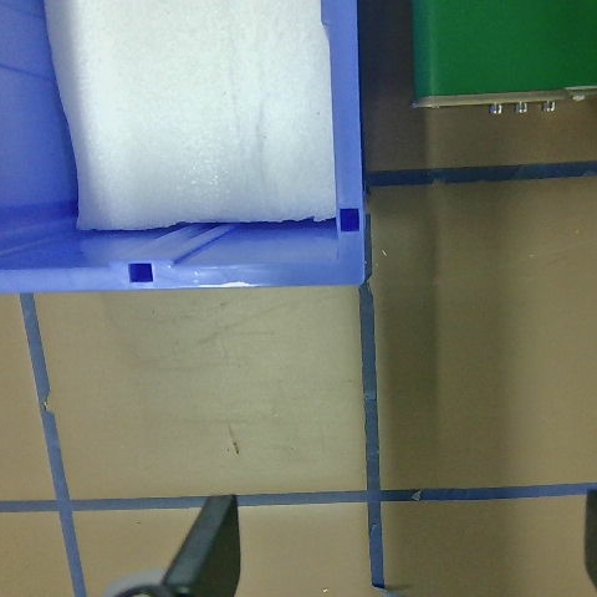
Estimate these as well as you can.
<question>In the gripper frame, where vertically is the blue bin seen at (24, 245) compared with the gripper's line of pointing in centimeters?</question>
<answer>Move 7 cm up.</answer>
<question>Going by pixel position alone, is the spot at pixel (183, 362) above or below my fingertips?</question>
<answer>The spot at pixel (183, 362) appears above the fingertips in the image.</answer>
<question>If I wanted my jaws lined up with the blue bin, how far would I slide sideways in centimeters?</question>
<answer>20 cm left to line up with the blue bin.</answer>
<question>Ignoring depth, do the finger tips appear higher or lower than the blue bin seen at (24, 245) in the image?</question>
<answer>The finger tips are lower in the image.</answer>
